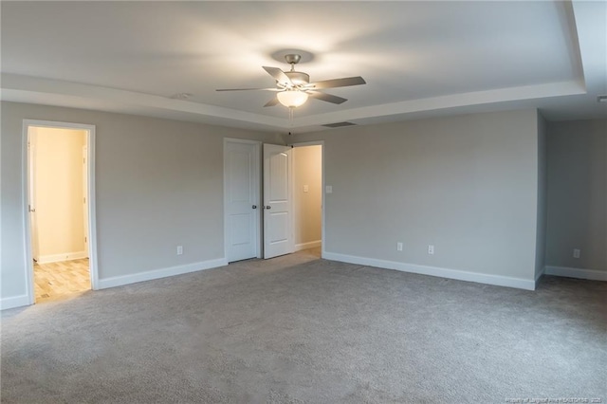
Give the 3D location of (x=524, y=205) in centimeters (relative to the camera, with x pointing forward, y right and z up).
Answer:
(462, 275, -4)

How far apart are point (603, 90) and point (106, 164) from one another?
5.58m

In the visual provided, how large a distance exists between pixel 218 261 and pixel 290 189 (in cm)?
194

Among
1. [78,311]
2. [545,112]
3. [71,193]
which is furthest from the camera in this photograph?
[71,193]

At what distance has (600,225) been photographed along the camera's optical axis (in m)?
5.20

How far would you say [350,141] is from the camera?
6.14 metres

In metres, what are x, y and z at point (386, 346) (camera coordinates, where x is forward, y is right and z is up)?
(3.04, 0.68, -1.19)

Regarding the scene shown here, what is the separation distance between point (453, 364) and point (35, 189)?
6749mm

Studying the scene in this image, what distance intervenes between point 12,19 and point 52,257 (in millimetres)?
5183

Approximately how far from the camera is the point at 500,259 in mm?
4801

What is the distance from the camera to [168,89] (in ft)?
13.5

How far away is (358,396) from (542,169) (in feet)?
13.6

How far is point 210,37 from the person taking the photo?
2.66 m

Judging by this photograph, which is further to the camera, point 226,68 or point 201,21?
point 226,68

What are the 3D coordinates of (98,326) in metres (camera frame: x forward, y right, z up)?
(3.46, -1.92, -1.17)

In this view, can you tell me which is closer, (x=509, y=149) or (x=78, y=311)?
(x=78, y=311)

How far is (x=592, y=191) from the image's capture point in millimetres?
5227

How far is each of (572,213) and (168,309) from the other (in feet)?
18.4

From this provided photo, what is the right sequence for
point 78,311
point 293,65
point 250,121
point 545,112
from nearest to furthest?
point 293,65 → point 78,311 → point 545,112 → point 250,121

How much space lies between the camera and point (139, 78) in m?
3.67

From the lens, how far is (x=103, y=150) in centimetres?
463

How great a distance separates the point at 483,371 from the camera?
2637 millimetres

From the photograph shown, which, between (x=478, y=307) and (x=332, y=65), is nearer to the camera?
(x=332, y=65)
